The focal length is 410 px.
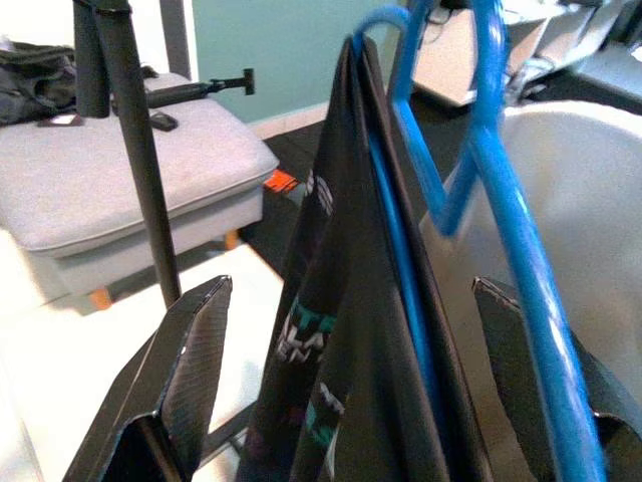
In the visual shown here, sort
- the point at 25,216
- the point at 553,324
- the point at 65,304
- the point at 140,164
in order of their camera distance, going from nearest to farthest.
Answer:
the point at 553,324 < the point at 140,164 < the point at 25,216 < the point at 65,304

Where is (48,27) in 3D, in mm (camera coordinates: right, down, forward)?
(-601, -453, 889)

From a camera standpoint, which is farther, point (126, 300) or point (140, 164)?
point (126, 300)

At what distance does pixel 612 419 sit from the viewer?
0.222ft

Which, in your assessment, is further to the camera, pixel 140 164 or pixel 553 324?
pixel 140 164

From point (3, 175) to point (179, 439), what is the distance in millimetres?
877

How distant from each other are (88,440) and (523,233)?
0.081m

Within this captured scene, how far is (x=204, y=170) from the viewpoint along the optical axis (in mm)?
869

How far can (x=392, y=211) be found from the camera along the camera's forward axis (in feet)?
0.409

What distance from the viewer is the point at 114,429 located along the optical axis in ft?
0.210

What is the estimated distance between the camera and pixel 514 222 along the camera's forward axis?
0.240ft

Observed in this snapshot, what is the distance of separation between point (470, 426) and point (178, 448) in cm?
5.8

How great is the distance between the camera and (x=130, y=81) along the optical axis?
24.4 centimetres

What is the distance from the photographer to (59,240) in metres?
0.717

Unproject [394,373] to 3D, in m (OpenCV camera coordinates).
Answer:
(0.017, 0.033, 0.096)

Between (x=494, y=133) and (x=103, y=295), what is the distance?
3.461 feet

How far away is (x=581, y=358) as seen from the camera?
3.11 inches
